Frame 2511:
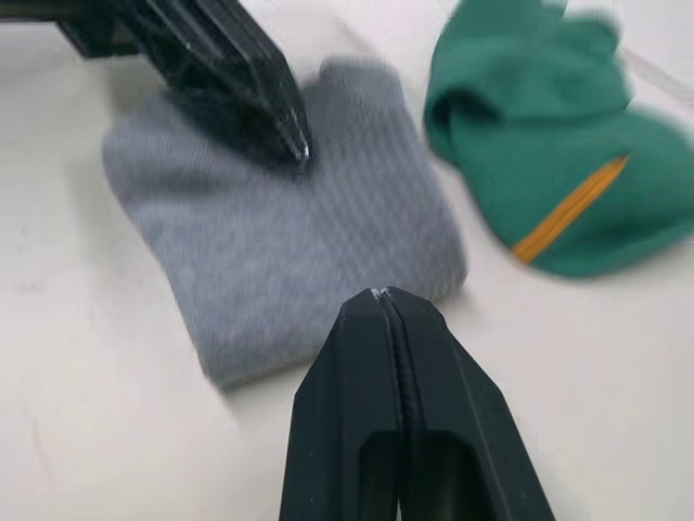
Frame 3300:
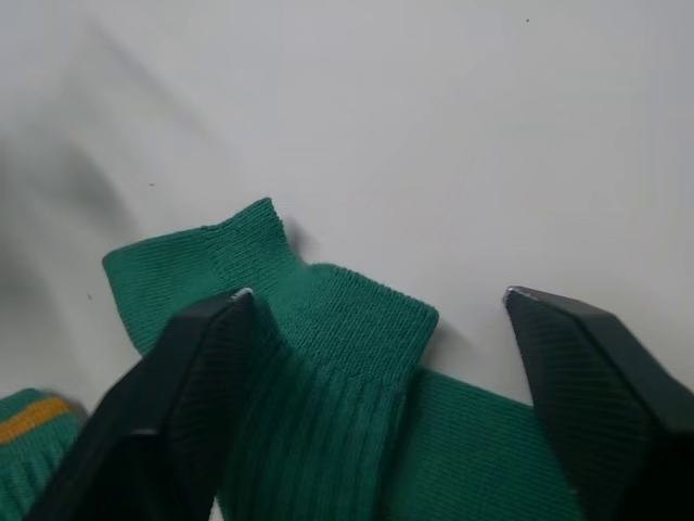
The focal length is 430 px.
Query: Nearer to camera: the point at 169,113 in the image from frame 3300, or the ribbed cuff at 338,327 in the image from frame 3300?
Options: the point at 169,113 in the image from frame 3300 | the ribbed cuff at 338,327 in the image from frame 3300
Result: the ribbed cuff at 338,327 in the image from frame 3300
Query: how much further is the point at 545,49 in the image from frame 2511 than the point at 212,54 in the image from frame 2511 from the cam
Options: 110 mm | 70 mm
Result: 70 mm
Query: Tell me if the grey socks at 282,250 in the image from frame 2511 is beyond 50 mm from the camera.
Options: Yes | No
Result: Yes
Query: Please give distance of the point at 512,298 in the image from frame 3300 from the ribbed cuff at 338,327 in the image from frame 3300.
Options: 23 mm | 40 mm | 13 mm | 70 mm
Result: 40 mm
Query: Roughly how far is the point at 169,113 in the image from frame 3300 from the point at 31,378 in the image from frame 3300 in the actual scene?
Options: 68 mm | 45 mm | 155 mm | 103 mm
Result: 103 mm
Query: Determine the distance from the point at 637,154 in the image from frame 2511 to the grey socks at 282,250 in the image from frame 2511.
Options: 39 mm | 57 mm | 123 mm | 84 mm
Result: 123 mm
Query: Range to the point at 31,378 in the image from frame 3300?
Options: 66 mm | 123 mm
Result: 123 mm
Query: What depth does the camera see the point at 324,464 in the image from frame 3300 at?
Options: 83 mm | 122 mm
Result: 83 mm
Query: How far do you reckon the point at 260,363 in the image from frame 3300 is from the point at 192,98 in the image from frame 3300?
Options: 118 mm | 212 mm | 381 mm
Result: 118 mm
